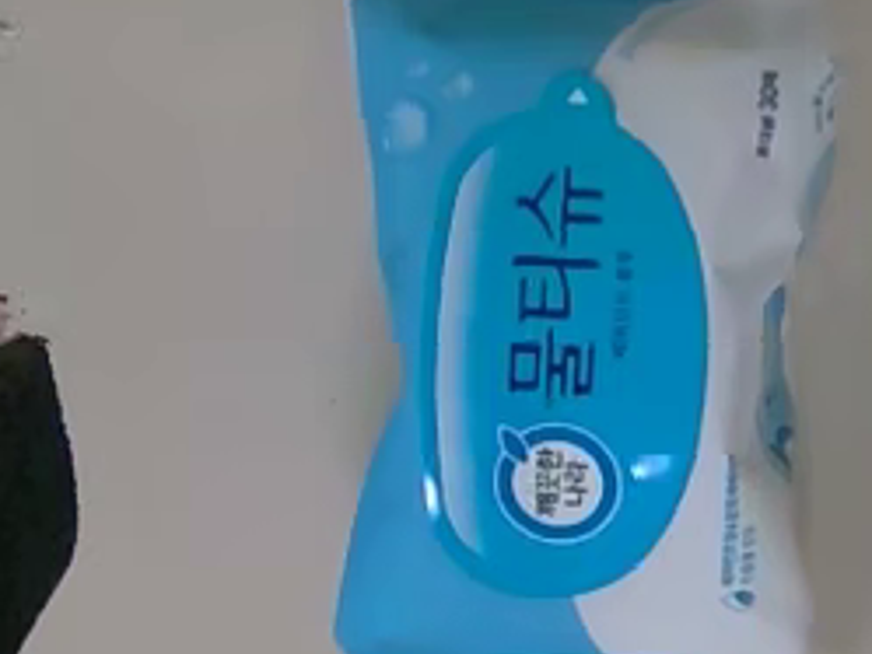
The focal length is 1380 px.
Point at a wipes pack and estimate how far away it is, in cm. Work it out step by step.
Location: (593, 120)
Opposite edges: (390, 315), (782, 331)
Size in the image = sqrt((782 - 390)^2 + (331 - 315)^2) = 392 px
Real size: about 6.5 cm
Distance = focal length * real size / size in the image = 1380 * 6.5 / 392 = 22.9 cm
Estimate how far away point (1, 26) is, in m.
0.279
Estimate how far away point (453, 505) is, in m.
0.222
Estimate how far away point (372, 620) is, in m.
0.234
